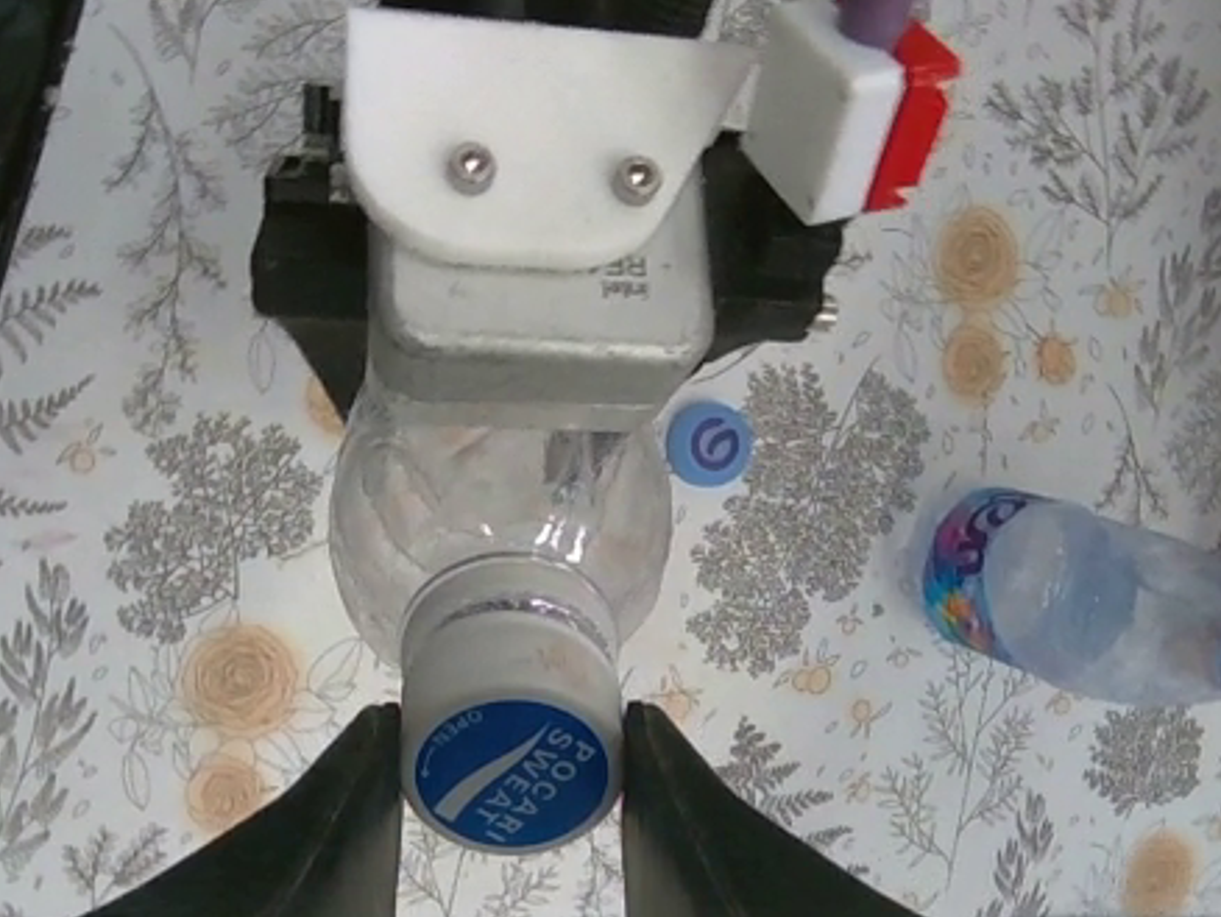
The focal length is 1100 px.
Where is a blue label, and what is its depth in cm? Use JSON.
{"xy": [514, 773], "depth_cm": 13.6}
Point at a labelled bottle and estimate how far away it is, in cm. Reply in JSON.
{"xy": [1116, 611], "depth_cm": 33.2}
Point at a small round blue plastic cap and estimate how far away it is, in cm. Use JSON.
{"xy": [706, 436], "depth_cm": 40.5}
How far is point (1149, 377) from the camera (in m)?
0.459
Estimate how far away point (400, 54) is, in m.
0.128
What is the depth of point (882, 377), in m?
0.429
